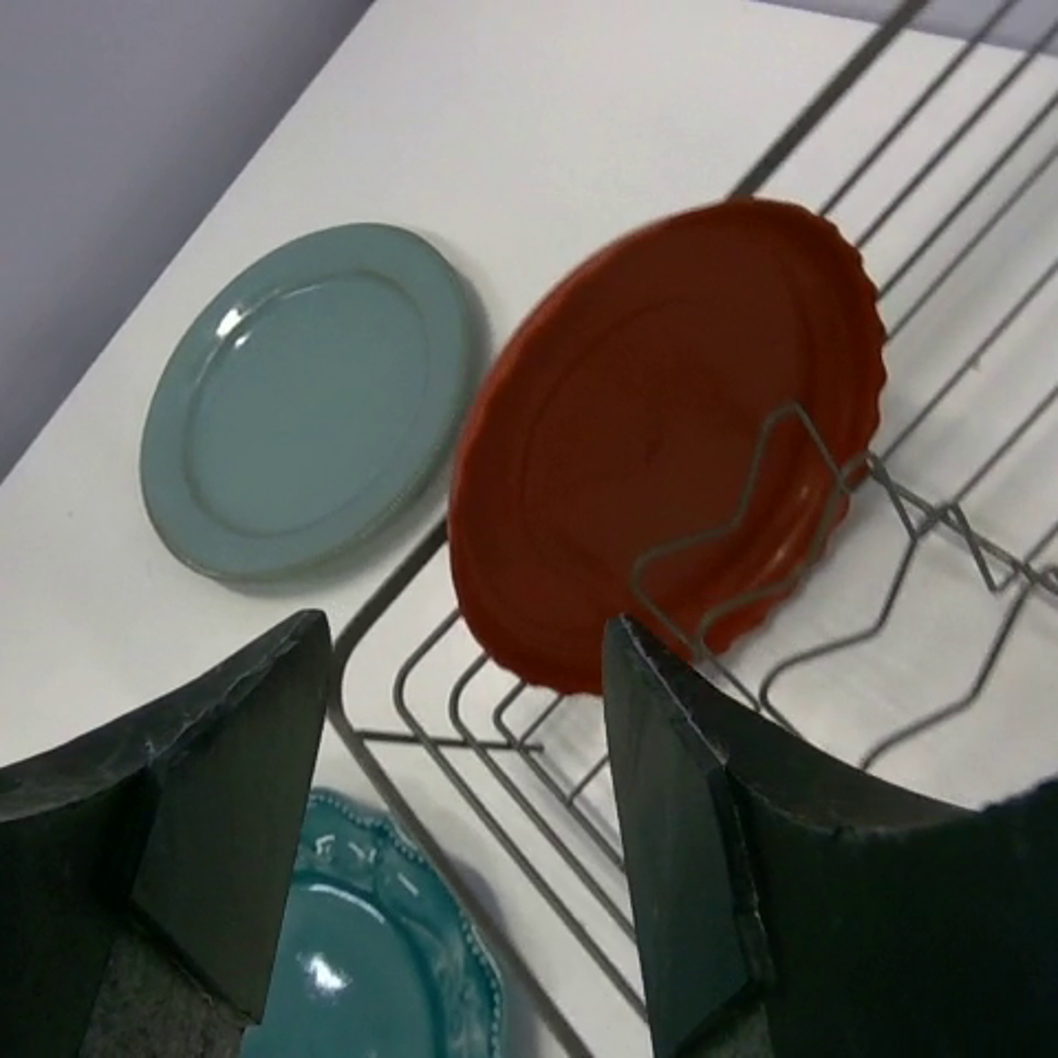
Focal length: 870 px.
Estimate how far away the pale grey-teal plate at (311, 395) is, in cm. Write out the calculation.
Physical size ≈ 21.8 cm
Edges: (163, 539), (450, 268)
Apparent size = √((450 − 163)² + (539 − 268)²) = 395 px
Depth = focal length × physical size / apparent size = 870 × 21.8 / 395 = 48.0 cm
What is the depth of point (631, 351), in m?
0.264
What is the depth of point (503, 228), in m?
0.480
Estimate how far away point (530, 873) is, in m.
0.340
